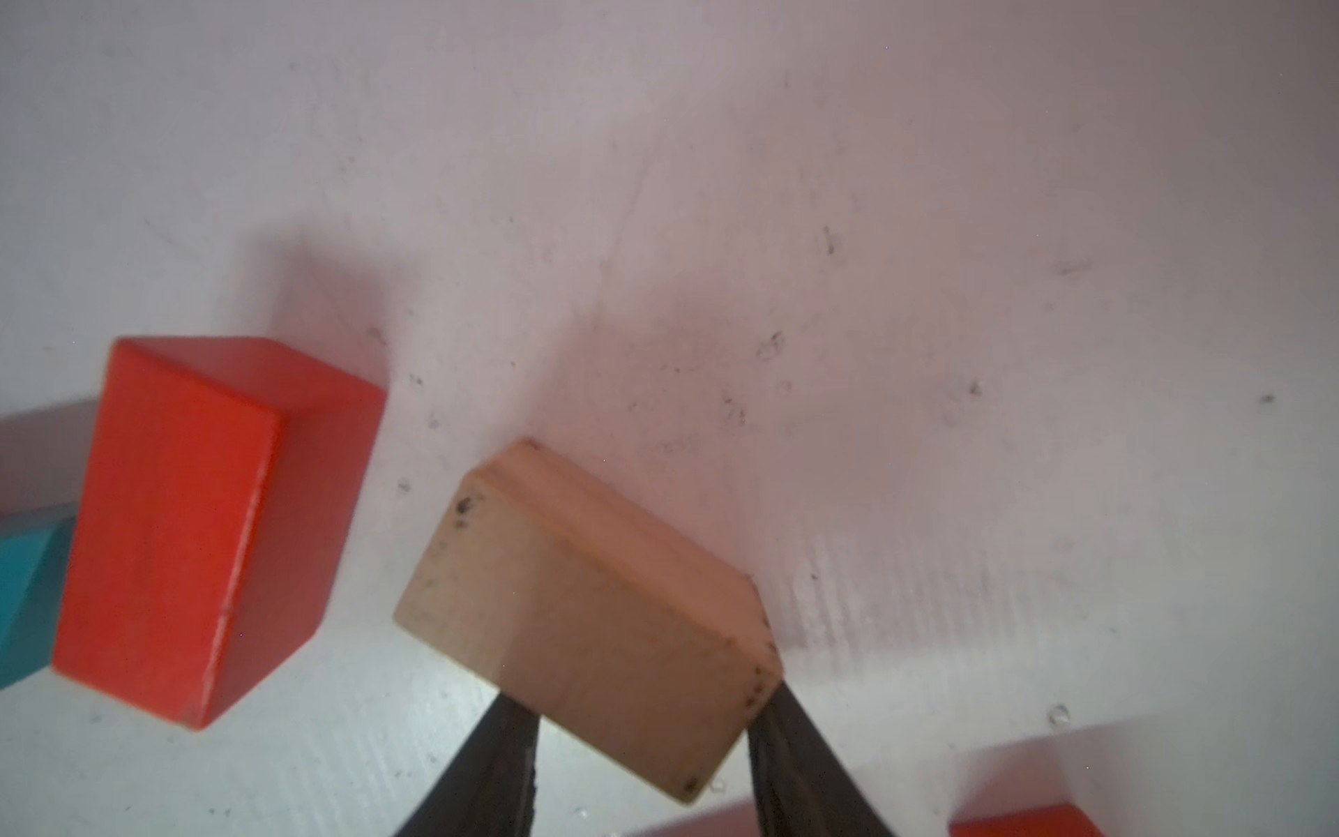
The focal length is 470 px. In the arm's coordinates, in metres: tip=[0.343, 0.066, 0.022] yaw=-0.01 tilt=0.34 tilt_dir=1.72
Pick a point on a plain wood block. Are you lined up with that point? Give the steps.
Plain wood block: pixel (579, 615)
Going straight down, the gripper lands at: (653, 685)
Error right in the image ≈ -0.010 m
Error up in the image ≈ 0.024 m
Image right, in the arm's axes = (cos(yaw), sin(yaw)) = (cos(-0.01), sin(-0.01)) = (1.000, -0.010)
Image up, in the arm's axes = (-sin(yaw), cos(yaw)) = (0.010, 1.000)
Move = error right * image right + error up * image up = -0.010 * (1.000, -0.010) + 0.024 * (0.010, 1.000) = (-0.010, 0.024) m
New position = tip + move = (0.343, 0.066) + (-0.010, 0.024) = (0.333, 0.090) m
Distance to move = sqrt((-0.010)^2 + 0.024^2) = 0.026 m
Lined up (within 0.02 m)? 0.026 >= 0.02, so no
